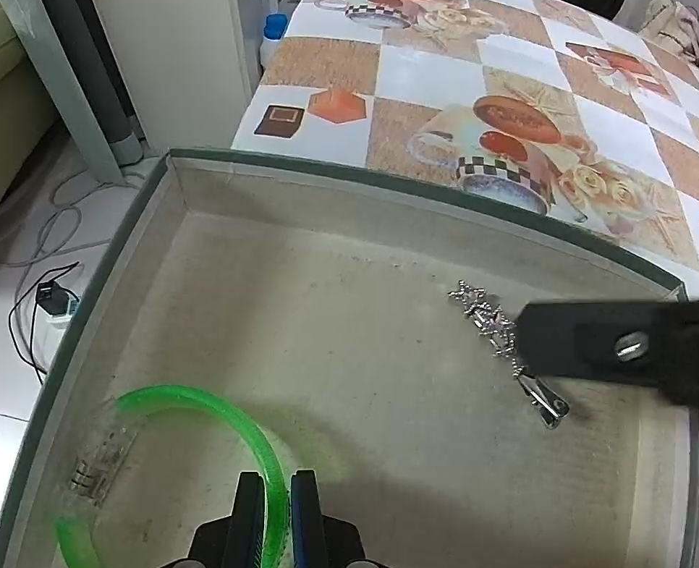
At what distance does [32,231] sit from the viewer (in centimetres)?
85.6

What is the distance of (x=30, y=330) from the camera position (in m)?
0.731

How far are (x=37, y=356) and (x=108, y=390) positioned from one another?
76.9 centimetres

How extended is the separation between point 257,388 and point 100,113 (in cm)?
88.8

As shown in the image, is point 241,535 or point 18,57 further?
point 18,57

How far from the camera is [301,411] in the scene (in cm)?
14.0

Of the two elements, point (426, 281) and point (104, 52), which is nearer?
point (426, 281)

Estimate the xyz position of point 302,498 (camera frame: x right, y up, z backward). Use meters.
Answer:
(-0.010, -0.050, -0.097)

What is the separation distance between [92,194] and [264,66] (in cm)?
49.1

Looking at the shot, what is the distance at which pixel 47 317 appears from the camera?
2.455ft

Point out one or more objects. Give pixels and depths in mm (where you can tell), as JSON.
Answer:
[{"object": "translucent green bangle", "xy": [196, 401]}, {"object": "shallow green-rimmed box", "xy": [420, 192], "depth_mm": 155}]

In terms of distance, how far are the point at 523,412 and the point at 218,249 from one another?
0.131 meters

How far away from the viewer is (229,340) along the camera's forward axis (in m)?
0.152

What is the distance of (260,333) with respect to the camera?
0.154 metres

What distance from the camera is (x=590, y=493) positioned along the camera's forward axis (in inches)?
5.22

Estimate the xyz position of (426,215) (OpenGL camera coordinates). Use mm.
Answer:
(28, 25, -162)

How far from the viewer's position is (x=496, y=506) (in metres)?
0.128

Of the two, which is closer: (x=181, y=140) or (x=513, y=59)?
(x=513, y=59)
